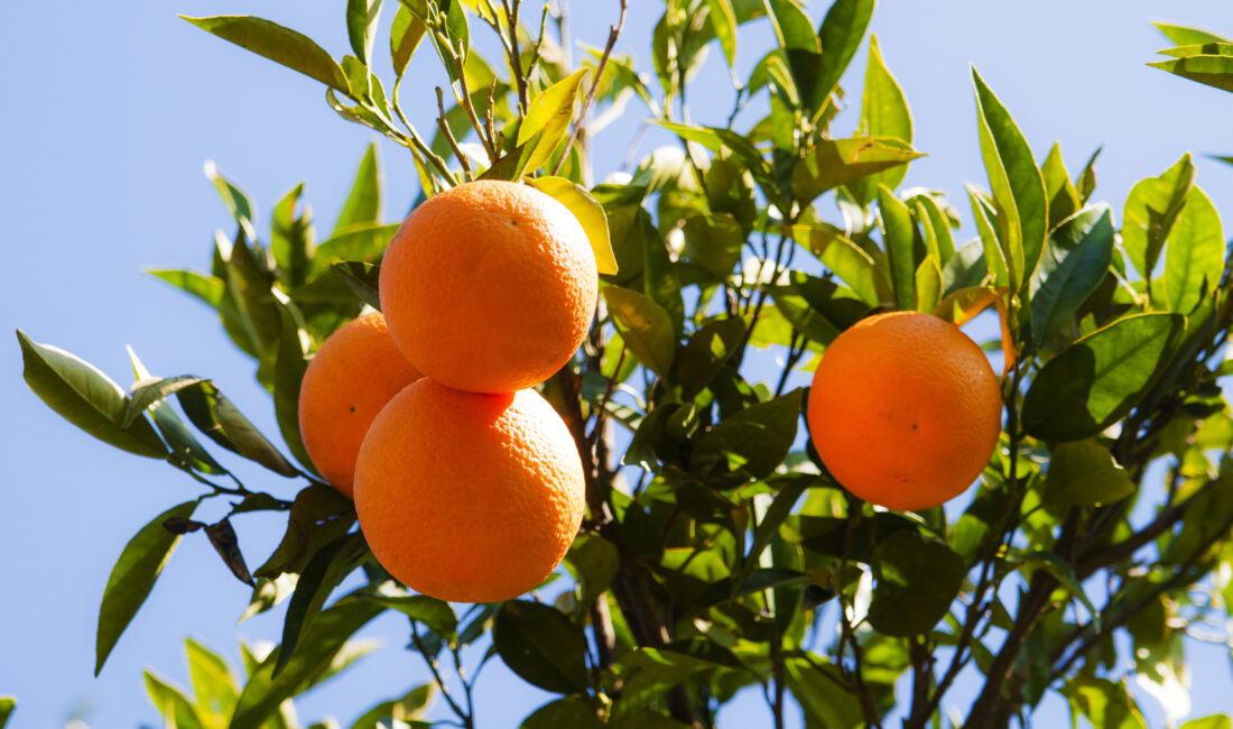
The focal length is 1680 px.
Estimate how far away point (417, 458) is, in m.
0.538
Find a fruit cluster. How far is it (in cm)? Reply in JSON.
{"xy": [459, 396], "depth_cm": 55.2}
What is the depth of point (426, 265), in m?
0.531
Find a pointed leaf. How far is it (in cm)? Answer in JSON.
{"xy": [1011, 184], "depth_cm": 64.7}
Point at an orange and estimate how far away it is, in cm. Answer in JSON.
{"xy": [469, 491], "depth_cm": 54.0}
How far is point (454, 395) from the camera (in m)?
0.552
